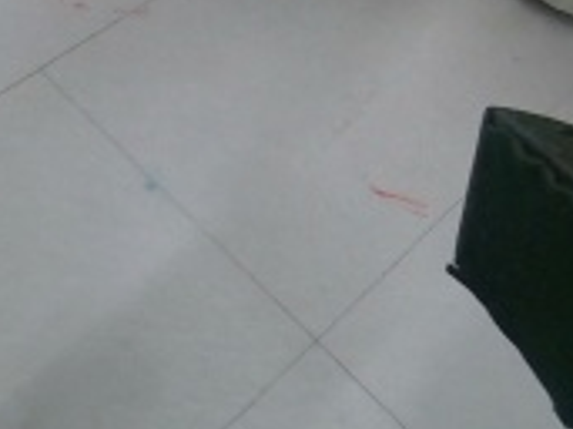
Operator: 30 centimetres — is the surface at (387, 303) closer than that to the camera?
Robot: yes
Operator: Work out whether the surface at (92, 186) or the surface at (165, 5) is the more distant one.
Robot: the surface at (165, 5)
Operator: Tell me how far into the scene the surface at (313, 427) sits, measured from the camera. Answer in centimetres. No need to be exact. Say it as you would aloud.
Robot: fifteen centimetres
Operator: Estimate the distance that separates the surface at (165, 5) and the surface at (387, 303). Answer in centimetres. No need to be exact. Say it as you would aloud.
Robot: ten centimetres
Operator: Give me the depth of the surface at (527, 95). Answer in centimetres. No need to be exact. Say it as you would aloud.
Robot: twenty centimetres
Operator: At what distance from the camera does the surface at (464, 363) appear? Answer in centimetres. No need to be exact. Say it as you would aloud.
Robot: sixteen centimetres
Operator: How far away from the viewer does the surface at (410, 216) sit? Answer in centimetres. No need to be exact. Say it as you would aloud.
Robot: seventeen centimetres
